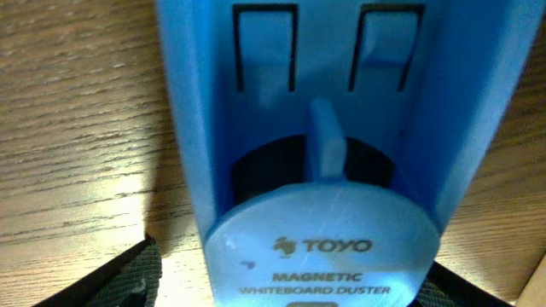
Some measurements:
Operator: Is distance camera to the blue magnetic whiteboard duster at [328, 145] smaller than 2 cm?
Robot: nope
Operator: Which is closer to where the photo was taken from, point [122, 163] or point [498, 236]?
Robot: point [122, 163]
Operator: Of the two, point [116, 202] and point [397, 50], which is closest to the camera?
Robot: point [397, 50]
